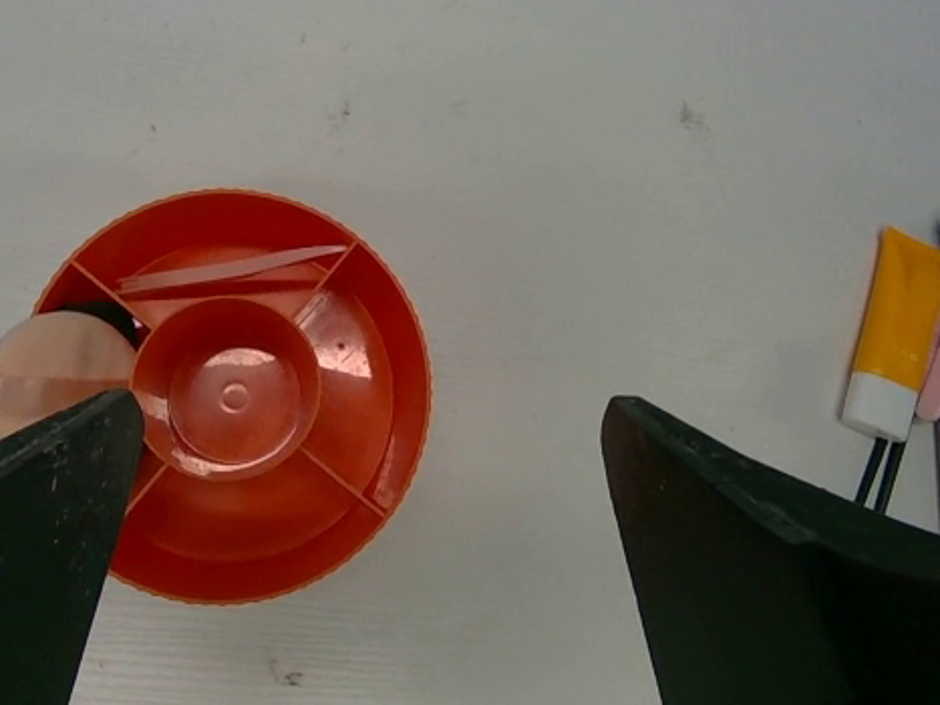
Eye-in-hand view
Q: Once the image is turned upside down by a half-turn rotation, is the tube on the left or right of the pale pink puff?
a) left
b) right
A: a
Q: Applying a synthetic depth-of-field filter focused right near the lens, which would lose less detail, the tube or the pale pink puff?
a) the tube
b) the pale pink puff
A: b
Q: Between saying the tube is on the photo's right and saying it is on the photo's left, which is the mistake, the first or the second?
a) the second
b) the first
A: a
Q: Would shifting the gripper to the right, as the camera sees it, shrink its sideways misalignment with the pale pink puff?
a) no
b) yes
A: a
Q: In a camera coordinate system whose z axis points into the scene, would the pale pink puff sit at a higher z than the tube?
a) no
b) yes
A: a
